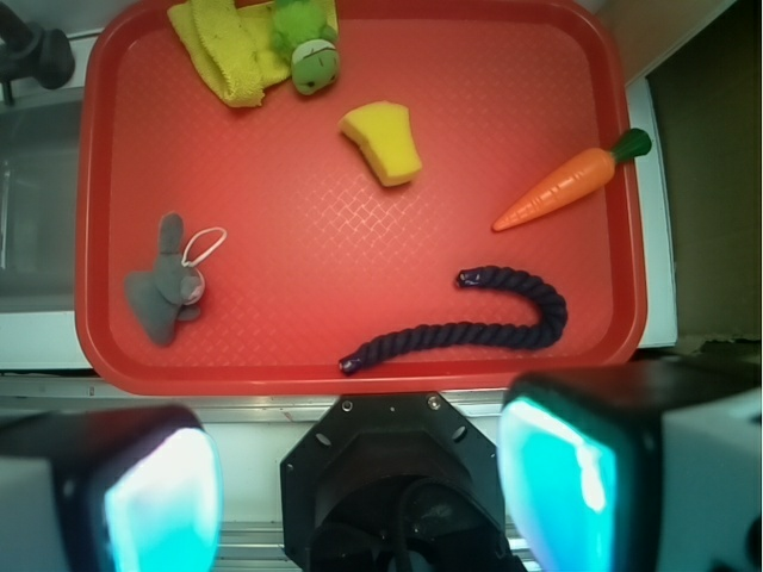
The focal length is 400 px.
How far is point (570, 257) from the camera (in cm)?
30.0
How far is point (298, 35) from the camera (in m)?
0.282
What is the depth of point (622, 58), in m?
0.299
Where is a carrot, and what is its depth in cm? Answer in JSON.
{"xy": [560, 186], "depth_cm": 29.0}
